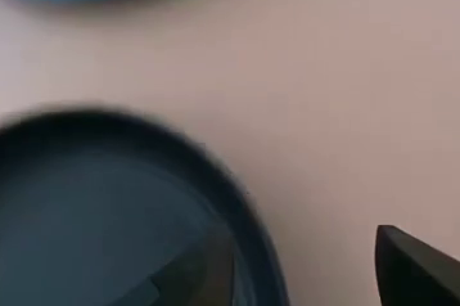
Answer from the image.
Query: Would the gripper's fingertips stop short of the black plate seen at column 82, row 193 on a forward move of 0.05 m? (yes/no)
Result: yes
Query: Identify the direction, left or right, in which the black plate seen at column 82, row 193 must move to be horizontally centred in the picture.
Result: right
